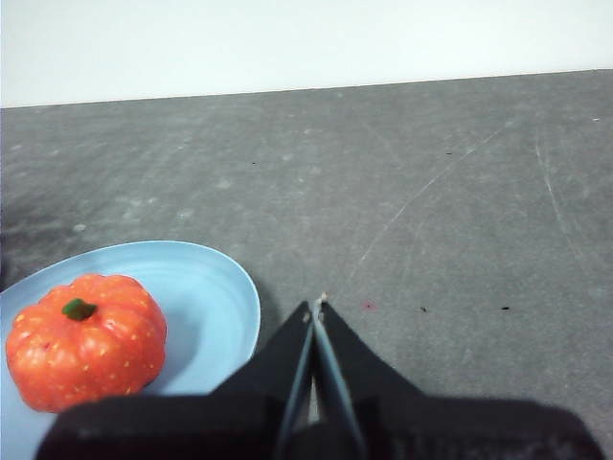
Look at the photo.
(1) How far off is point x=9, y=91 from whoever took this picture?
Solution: around 76.8 centimetres
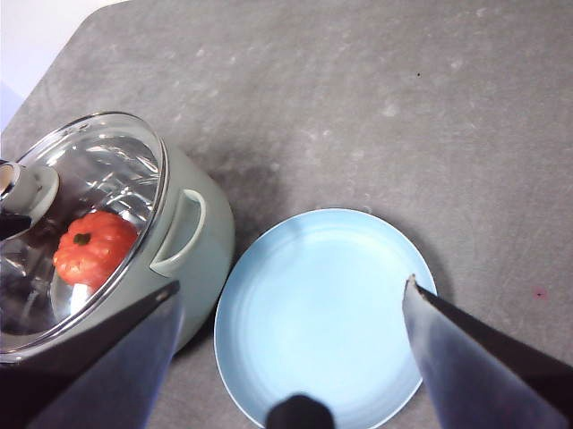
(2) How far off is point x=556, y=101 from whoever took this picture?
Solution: around 37.6 centimetres
